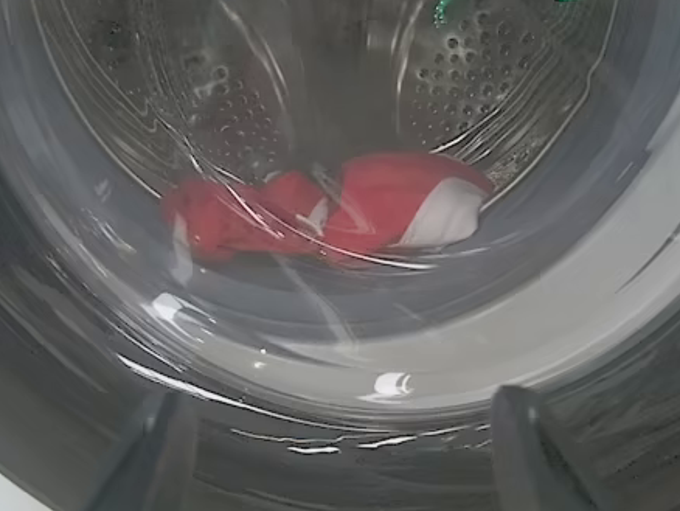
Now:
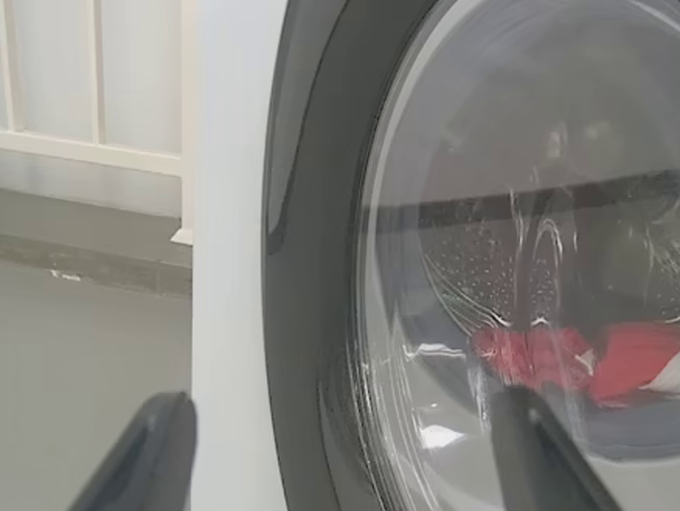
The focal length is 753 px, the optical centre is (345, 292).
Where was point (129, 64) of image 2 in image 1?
out of view
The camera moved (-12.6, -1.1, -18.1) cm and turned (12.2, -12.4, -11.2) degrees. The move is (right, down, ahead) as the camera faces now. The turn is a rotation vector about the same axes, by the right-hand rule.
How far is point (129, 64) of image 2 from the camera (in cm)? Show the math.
In image 1: out of view, so can't triangulate
Depth ≈ 130.8 cm
